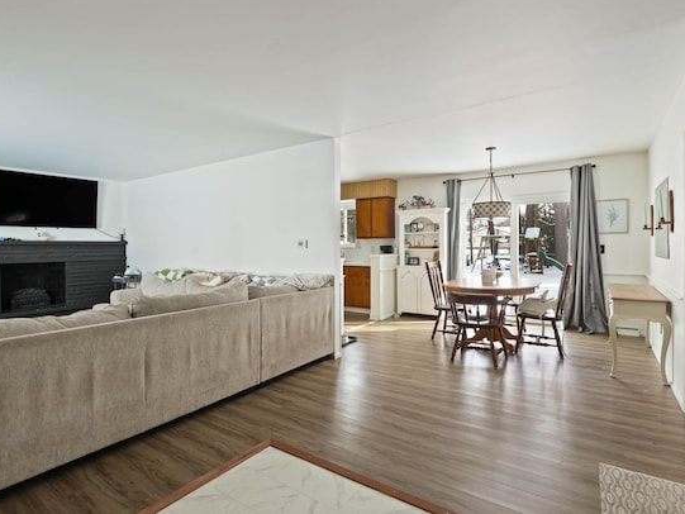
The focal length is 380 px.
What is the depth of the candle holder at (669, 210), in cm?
328.9
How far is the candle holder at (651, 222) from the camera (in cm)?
444.3
